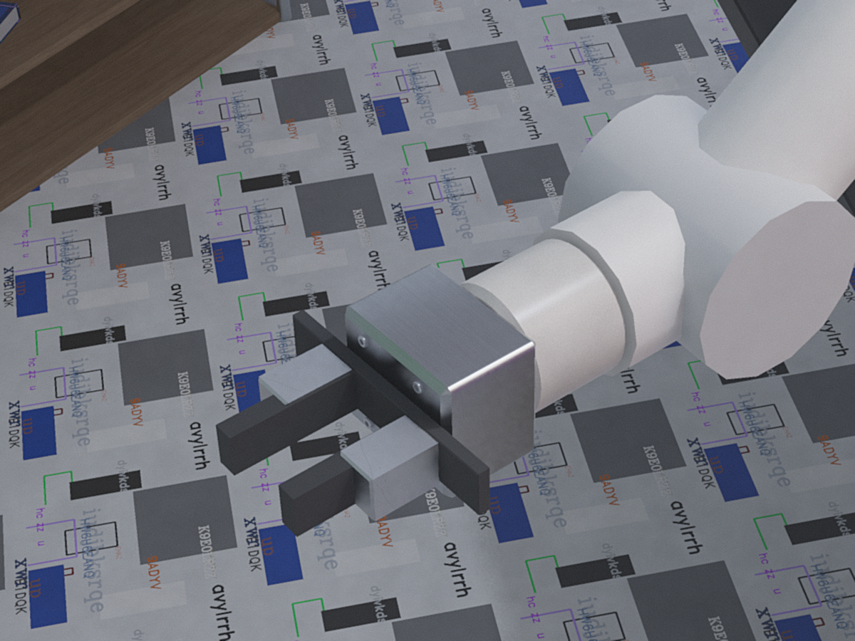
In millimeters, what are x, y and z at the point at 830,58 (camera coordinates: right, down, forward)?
(161, -105, 779)

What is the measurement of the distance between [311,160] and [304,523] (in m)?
1.802

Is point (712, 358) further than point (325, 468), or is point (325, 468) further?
point (712, 358)

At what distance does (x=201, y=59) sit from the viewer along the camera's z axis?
264.4 centimetres

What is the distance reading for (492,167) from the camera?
8.046ft

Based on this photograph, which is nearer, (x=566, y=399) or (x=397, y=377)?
(x=397, y=377)

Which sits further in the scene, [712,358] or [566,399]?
[566,399]

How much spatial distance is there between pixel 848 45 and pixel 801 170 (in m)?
0.052

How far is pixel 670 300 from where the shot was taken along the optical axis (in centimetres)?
77.5

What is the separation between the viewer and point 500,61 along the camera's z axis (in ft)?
8.601

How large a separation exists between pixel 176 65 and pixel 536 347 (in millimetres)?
1960

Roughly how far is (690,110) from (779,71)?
0.050 metres

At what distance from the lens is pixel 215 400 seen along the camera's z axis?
7.121 ft

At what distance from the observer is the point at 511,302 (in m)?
0.749

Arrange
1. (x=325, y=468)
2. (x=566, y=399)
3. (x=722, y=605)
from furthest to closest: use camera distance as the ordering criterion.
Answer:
(x=566, y=399) > (x=722, y=605) > (x=325, y=468)

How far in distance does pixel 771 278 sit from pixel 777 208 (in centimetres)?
3.2

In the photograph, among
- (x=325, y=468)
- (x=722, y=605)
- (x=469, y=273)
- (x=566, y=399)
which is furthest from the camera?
(x=469, y=273)

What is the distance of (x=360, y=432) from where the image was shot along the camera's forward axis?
2120 millimetres

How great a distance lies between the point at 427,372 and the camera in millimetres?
719

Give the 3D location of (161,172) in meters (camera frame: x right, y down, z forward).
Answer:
(-0.338, -0.189, 2.487)

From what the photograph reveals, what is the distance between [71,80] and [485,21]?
1.867ft

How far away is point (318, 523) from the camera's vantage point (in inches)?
28.08

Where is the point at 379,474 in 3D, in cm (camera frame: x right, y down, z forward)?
(-1.7, 5.6, 70.4)
